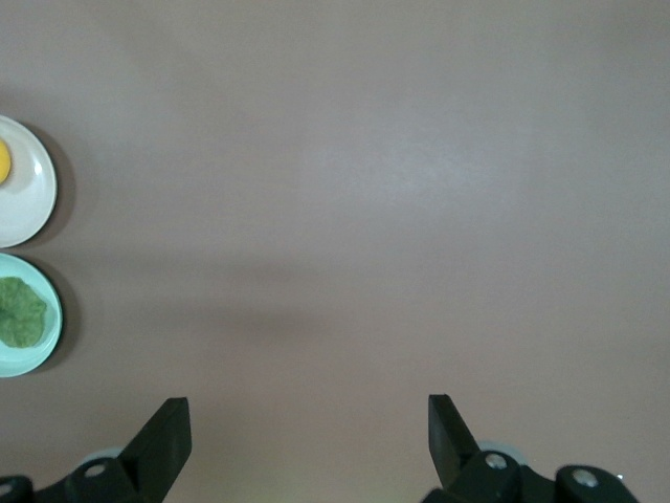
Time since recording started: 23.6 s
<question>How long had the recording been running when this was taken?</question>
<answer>23.6 seconds</answer>
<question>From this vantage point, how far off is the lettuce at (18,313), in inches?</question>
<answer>25.1 in</answer>
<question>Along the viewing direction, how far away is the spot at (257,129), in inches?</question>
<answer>24.0 in</answer>
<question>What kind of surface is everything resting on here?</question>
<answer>It is a smooth, plain greyish-beige surface with a slight sheen.</answer>
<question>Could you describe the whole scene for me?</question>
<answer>Two round plates, one white and one pale mint, sit partly out of view at the left edge of a plain greyish-beige surface. The white one holds something yellow and the mint one holds something green and leafy. Two black gripper fingers reach in from the bottom, and most of the surface is empty.</answer>
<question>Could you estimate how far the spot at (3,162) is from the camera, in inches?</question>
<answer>23.4 in</answer>
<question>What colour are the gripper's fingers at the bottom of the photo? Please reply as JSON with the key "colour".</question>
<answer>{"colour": "black"}</answer>
